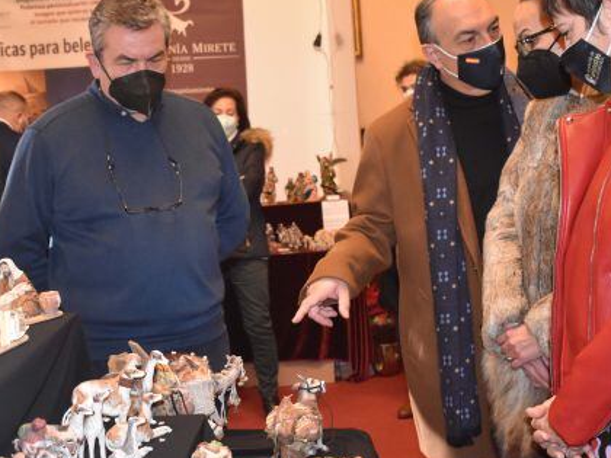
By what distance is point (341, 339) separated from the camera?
19.2 ft

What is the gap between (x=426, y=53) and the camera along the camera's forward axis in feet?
8.20

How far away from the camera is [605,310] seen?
1.53m

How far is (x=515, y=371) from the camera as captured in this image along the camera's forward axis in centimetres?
212

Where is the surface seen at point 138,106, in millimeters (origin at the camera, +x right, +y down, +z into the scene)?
(-437, -321, 2487)

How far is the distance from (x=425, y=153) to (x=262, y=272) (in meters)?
2.85

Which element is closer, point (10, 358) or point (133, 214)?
point (10, 358)

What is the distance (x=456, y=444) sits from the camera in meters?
2.41

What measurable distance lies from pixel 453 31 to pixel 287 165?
5.01 meters

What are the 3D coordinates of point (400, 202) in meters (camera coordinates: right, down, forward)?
(0.25, -0.07, 2.51)

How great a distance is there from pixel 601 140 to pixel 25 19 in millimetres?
6060

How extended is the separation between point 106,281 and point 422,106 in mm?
934

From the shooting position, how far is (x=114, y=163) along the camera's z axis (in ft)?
8.08

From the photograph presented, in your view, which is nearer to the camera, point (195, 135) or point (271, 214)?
point (195, 135)

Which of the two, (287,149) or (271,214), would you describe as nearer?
(271,214)

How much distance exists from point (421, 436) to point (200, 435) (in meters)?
0.90

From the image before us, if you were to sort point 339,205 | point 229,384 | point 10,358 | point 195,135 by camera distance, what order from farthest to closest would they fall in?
point 339,205 > point 195,135 > point 229,384 > point 10,358

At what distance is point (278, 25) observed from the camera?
7.31m

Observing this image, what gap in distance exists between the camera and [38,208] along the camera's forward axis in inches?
97.8

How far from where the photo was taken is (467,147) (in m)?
2.49

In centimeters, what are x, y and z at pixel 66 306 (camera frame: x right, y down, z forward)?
(-62, 20, 246)

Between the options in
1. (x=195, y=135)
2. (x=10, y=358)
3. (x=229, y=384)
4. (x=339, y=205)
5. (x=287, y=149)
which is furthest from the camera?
(x=287, y=149)

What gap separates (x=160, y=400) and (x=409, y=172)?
970mm
